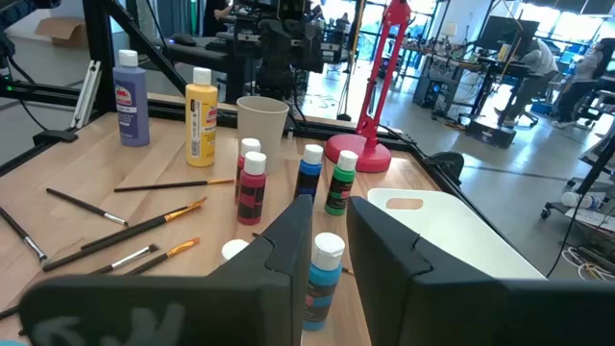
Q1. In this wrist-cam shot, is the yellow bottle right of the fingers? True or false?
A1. false

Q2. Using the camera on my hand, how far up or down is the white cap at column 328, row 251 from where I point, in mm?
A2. 96 mm down

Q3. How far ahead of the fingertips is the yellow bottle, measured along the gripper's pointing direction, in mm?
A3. 398 mm

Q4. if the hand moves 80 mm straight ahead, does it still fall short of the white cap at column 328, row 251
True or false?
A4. true

